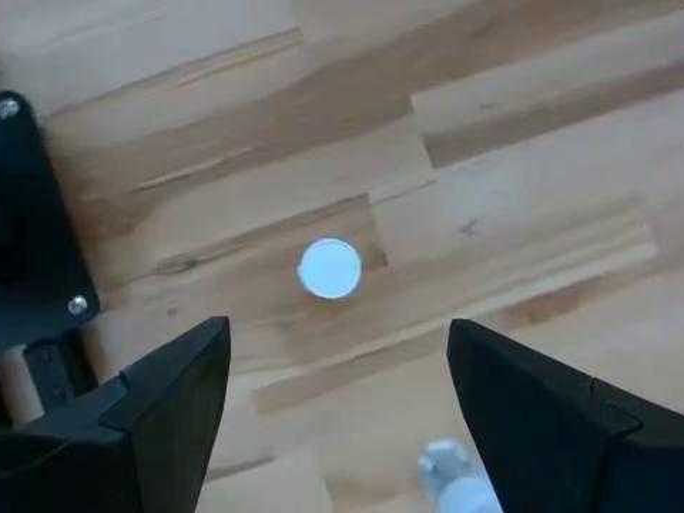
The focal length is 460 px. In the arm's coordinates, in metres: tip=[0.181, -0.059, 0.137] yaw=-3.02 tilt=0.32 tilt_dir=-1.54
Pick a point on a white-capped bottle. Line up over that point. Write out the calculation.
White-capped bottle: pixel (329, 268)
Going straight down, the gripper lands at: (325, 297)
Gap right in the image ≈ 0.002 m
Gap up in the image ≈ 0.013 m
Image right, in the arm's axes = (cos(yaw), sin(yaw)) = (cos(-3.02), sin(-3.02)) = (-0.993, -0.121)
Image up, in the arm's axes = (-sin(yaw), cos(yaw)) = (0.121, -0.993)
Move = gap right · image right + gap up · image up = 0.002 · (-0.993, -0.121) + 0.013 · (0.121, -0.993) = (0.000, -0.013) m
Goal = tip + move = (0.181, -0.059) + (0.000, -0.013) = (0.181, -0.072) m
Length of the move = √(0.000² + (-0.013)²) = 0.013 m
Lined up to begin with (within 0.02 m)? 0.013 < 0.02, so yes
